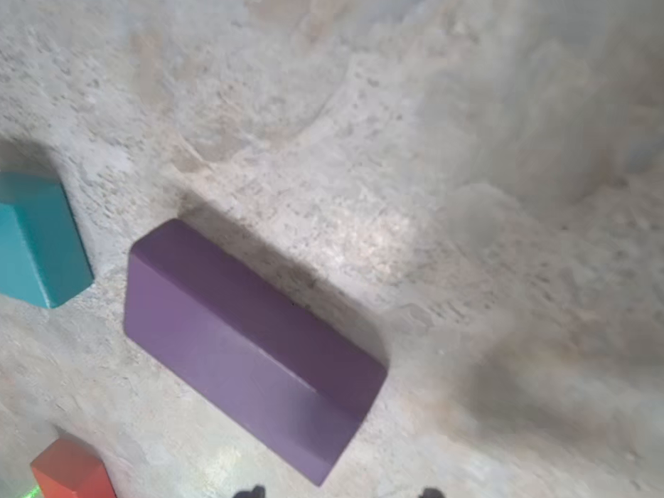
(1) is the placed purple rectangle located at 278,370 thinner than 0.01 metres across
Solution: no
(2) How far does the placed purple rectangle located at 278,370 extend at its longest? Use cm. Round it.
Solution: 6 centimetres
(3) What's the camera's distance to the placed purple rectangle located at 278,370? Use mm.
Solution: 96 millimetres
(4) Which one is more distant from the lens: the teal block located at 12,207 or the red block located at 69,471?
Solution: the red block
